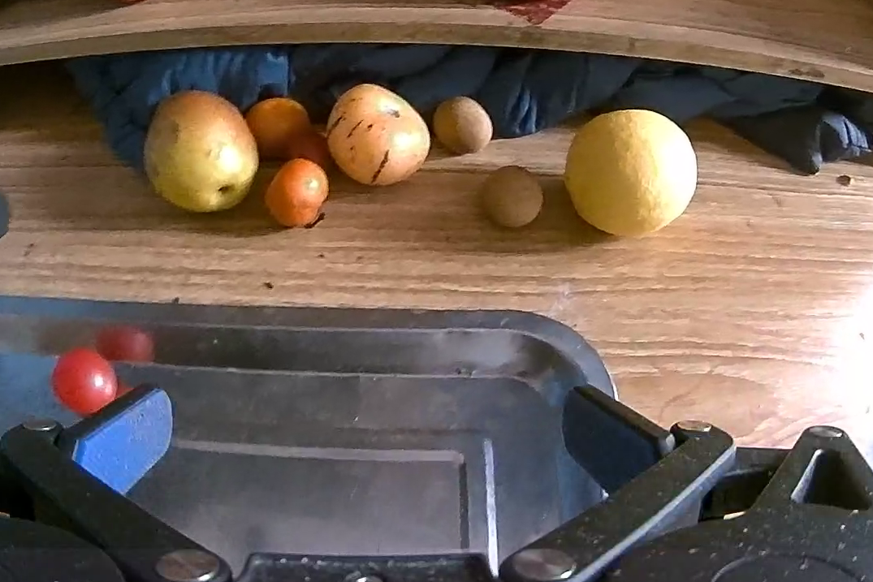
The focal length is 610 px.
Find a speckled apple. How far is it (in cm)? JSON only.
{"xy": [378, 133], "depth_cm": 25.4}
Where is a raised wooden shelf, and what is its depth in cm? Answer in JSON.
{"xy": [725, 10], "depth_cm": 27.2}
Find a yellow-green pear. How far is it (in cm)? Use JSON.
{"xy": [200, 161], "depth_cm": 24.7}
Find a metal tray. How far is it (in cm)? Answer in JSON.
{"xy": [230, 334], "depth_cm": 22.0}
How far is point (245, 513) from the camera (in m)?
0.185
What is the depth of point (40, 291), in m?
0.252
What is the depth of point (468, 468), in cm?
19.2
